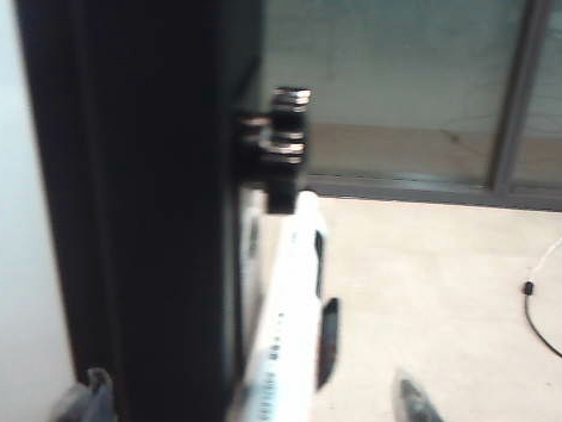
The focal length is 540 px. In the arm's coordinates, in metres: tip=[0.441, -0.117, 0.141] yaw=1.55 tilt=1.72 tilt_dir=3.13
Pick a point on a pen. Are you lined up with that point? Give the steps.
Pen: at (286, 336)
Where the gripper would land if lowered straight down: (253, 390)
Offset right in the picture ≈ 0.005 m
Offset up in the picture ≈ 0.014 m
Picture right, in the arm's axes = (cos(yaw), sin(yaw)) = (cos(1.55), sin(1.55)) = (0.021, 1.000)
Picture up, in the arm's axes = (-sin(yaw), cos(yaw)) = (-1.000, 0.021)
Move = offset right · picture right + offset up · picture up = 0.005 · (0.021, 1.000) + 0.014 · (-1.000, 0.021) = (-0.014, 0.005) m
Target = tip + move = (0.441, -0.117) + (-0.014, 0.005) = (0.427, -0.112) m
Distance to move = √((-0.014)² + 0.005²) = 0.015 m
Lined up (within 0.02 m)? 0.015 < 0.02, so yes
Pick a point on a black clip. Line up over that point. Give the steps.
Black clip: at (280, 146)
Where the gripper would land if lowered straight down: (253, 390)
Offset right in the picture ≈ 0.002 m
Offset up in the picture ≈ 0.008 m
Picture right, in the arm's axes = (cos(yaw), sin(yaw)) = (cos(1.55), sin(1.55)) = (0.021, 1.000)
Picture up, in the arm's axes = (-sin(yaw), cos(yaw)) = (-1.000, 0.021)
Move = offset right · picture right + offset up · picture up = 0.002 · (0.021, 1.000) + 0.008 · (-1.000, 0.021) = (-0.008, 0.002) m
Target = tip + move = (0.441, -0.117) + (-0.008, 0.002) = (0.433, -0.115) m
Distance to move = √((-0.008)² + 0.002²) = 0.008 m
Lined up before moving (within 0.02 m)? 0.008 < 0.02, so yes
